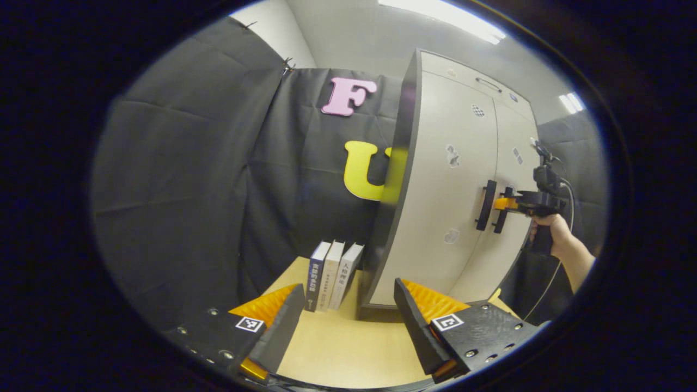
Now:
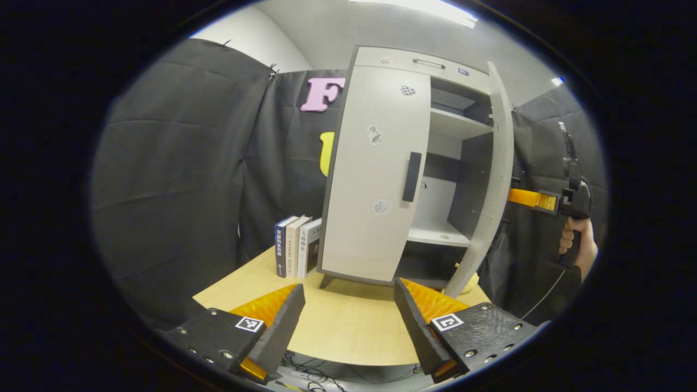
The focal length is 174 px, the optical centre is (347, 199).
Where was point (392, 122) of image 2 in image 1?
[467, 144]
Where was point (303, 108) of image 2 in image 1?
[324, 109]
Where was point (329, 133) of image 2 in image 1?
[355, 143]
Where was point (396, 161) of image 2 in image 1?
[470, 188]
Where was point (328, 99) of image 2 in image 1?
[354, 103]
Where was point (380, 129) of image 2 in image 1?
[457, 151]
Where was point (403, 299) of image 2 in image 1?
on the gripper
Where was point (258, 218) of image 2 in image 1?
[263, 236]
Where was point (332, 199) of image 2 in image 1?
[401, 226]
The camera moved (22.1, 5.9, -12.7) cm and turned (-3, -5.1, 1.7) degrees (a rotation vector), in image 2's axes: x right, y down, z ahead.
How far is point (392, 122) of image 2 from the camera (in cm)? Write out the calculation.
In image 1: (467, 144)
Lens distortion: too large to triangulate
Estimated depth: about 45.8 cm
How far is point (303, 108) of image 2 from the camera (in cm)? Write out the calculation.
In image 1: (324, 109)
Lens distortion: too large to triangulate
Estimated depth: about 98.7 cm
